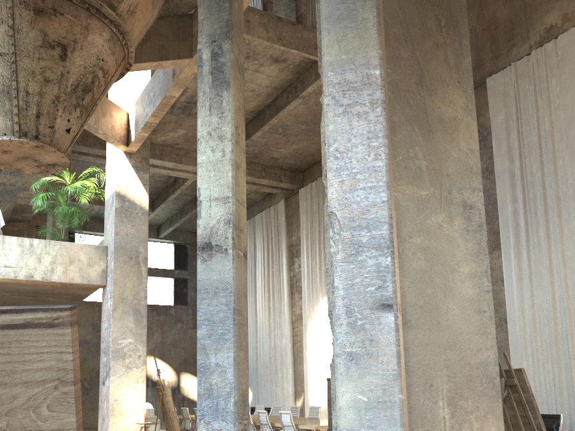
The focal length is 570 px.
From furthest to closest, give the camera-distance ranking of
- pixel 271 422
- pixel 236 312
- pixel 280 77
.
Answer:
pixel 280 77, pixel 271 422, pixel 236 312

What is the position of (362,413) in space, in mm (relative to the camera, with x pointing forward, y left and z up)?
(2664, -362, -952)

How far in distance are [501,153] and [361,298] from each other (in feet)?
38.8

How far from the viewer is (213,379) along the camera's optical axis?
4238mm

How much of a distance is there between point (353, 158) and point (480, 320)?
6.13 feet

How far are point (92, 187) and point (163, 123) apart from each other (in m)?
7.10

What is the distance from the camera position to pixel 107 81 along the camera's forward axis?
593 centimetres

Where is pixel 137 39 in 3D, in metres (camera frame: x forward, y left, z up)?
(6.27, 1.56, 1.82)

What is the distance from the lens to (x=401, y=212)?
4.02 meters

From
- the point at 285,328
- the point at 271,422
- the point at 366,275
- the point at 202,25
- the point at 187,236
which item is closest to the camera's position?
the point at 366,275

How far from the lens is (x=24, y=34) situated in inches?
203

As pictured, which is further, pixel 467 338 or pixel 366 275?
pixel 467 338

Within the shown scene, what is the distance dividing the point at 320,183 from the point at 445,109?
15618mm

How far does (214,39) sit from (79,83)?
1411mm

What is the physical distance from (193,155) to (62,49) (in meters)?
14.3

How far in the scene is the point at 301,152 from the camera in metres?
19.9

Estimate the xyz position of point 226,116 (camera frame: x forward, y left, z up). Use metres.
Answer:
(4.85, 0.50, 0.81)

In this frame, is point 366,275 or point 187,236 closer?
point 366,275

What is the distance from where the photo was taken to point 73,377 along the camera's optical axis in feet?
2.32

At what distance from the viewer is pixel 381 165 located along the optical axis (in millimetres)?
3000

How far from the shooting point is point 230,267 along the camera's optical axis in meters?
4.46

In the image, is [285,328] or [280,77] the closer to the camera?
[280,77]

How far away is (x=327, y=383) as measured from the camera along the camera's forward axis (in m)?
5.99
